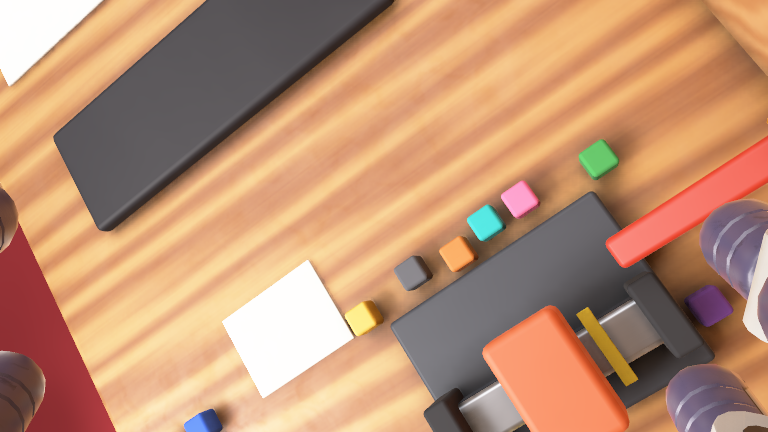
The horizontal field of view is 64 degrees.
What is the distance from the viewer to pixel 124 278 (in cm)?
75.9

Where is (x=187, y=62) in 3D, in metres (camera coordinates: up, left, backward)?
(0.180, 0.230, -0.725)

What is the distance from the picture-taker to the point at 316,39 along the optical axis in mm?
674

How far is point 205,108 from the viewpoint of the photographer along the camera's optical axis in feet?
2.338

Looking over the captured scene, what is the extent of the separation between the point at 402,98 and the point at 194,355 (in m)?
0.380

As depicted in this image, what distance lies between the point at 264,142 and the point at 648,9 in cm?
42.4

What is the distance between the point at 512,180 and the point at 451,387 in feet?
0.698

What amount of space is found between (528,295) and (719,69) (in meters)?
0.271

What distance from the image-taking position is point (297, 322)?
679 millimetres

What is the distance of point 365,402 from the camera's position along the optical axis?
2.136 feet

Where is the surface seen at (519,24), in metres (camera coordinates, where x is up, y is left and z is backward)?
(0.195, -0.138, -0.628)

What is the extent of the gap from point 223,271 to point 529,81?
1.309ft

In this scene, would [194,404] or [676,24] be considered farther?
[194,404]

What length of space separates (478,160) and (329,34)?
0.697 ft

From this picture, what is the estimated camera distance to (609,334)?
1.716ft

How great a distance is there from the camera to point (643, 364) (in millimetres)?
549

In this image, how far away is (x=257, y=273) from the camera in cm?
70.2

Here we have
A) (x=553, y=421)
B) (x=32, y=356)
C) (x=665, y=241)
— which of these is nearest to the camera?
(x=665, y=241)

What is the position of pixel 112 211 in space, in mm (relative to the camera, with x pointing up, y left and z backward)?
(5, 327, -744)

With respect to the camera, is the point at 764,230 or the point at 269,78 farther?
the point at 269,78

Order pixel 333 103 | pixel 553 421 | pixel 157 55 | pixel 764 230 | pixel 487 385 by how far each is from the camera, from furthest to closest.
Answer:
pixel 157 55, pixel 333 103, pixel 487 385, pixel 553 421, pixel 764 230

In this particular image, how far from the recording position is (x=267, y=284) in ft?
2.287

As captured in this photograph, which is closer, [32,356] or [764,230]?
[764,230]
